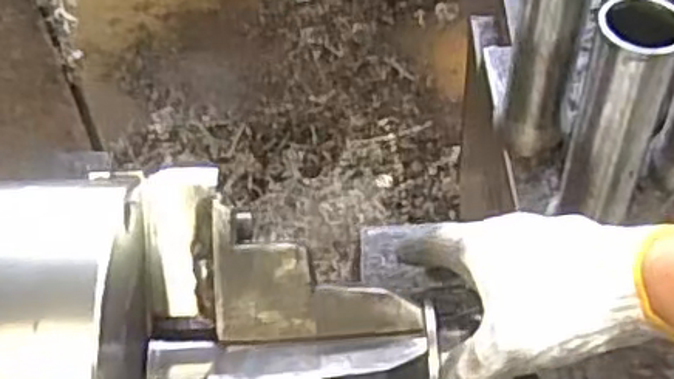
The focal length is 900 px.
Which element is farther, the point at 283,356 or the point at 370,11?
the point at 370,11

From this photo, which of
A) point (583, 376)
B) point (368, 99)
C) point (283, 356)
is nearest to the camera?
point (283, 356)

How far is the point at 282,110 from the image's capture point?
1884 millimetres

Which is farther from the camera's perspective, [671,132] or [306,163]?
[306,163]

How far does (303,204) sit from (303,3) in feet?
2.304

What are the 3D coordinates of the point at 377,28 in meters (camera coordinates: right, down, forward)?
(0.094, -0.364, 2.046)

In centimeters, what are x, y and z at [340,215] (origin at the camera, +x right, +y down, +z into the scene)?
(0.6, 3.8, 130.1)

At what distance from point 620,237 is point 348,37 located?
5.429ft

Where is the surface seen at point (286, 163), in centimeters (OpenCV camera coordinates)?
(-9.5, -5.1, 176.2)

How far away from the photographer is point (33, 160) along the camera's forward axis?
0.849 meters

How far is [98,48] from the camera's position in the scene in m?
2.042

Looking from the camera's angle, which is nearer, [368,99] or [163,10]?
[368,99]

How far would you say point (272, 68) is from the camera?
1.994 meters

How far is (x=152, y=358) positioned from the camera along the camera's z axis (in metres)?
0.473

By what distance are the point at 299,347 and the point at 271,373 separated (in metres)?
0.021

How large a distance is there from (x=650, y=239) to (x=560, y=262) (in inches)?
1.72

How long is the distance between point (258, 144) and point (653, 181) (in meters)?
1.197

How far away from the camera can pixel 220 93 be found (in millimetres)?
1962

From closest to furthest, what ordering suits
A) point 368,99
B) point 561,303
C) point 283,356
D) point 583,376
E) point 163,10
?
point 561,303, point 283,356, point 583,376, point 368,99, point 163,10

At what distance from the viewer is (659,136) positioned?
2.074ft

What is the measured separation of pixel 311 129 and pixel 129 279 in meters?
1.371

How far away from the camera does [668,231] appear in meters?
0.383

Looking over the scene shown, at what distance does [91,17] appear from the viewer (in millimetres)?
2088
